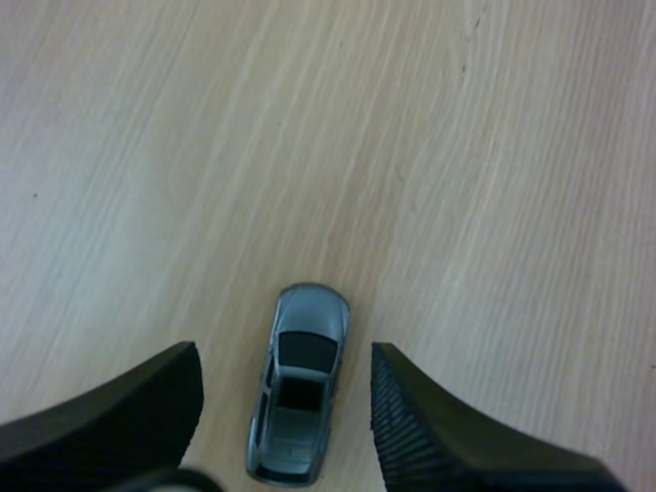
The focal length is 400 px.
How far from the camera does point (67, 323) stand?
145 mm

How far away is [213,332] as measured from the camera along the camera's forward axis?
148 mm

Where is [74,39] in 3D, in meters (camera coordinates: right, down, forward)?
(-0.103, -0.085, 0.158)

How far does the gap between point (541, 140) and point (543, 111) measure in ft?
0.044

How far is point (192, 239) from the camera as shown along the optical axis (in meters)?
0.152

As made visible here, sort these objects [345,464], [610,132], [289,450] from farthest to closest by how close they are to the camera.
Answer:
[610,132] > [345,464] > [289,450]

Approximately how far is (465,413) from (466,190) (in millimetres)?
105

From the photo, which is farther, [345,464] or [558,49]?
[558,49]

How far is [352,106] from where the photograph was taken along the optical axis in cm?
16.3

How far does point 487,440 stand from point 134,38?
0.185 metres

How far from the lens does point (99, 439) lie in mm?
75

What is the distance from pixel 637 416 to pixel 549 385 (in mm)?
37

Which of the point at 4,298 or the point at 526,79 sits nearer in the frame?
the point at 4,298

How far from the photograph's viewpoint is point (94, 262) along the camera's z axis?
0.148 m

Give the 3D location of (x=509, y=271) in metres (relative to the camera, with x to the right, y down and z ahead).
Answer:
(0.072, 0.008, 0.159)

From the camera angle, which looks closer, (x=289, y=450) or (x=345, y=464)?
(x=289, y=450)

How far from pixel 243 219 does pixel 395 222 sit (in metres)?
0.059

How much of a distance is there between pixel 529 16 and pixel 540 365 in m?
0.150

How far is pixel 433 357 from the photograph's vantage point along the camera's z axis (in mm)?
153

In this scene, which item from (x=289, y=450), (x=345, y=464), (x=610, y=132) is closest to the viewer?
(x=289, y=450)

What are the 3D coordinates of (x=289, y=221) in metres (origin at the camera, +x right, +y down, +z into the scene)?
(-0.016, -0.011, 0.155)

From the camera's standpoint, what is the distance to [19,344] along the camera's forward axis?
0.468 ft

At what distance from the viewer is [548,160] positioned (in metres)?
0.166
